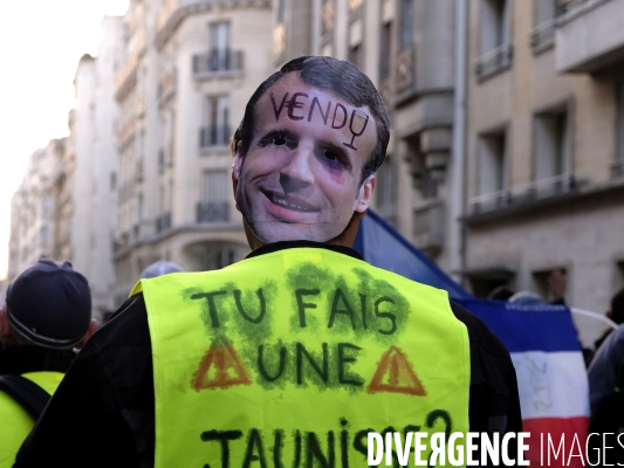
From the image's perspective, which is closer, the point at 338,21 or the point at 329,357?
the point at 329,357

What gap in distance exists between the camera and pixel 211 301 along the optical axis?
6.62 ft

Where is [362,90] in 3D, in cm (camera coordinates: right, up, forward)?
(10, 29, 234)

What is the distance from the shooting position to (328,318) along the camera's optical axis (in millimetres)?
2045

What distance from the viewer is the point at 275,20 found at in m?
32.9

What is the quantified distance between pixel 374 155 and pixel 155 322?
0.66m

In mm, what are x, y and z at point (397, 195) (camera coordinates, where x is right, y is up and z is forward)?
(1792, 798, 23987)

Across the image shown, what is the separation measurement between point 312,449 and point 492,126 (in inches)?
720

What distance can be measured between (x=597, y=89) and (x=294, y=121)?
14.7 metres

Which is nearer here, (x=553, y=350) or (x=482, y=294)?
(x=553, y=350)

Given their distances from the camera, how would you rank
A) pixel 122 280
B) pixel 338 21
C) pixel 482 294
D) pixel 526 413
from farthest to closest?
1. pixel 122 280
2. pixel 338 21
3. pixel 482 294
4. pixel 526 413

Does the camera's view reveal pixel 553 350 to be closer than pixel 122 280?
Yes

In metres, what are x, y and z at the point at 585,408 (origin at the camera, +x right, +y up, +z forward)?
(1.28, -0.82, 5.33)

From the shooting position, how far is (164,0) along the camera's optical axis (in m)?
46.3

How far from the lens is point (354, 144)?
7.59 ft

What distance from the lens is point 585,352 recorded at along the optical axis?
8.58m

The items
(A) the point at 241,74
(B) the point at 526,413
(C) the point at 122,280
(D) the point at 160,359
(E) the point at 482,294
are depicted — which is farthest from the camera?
(C) the point at 122,280

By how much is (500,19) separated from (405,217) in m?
4.95

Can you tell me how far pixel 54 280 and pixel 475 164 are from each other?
17.3 m

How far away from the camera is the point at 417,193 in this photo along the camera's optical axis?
23109mm

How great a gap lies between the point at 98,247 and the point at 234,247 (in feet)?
89.2

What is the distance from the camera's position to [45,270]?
11.9 ft

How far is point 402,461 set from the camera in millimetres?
1978
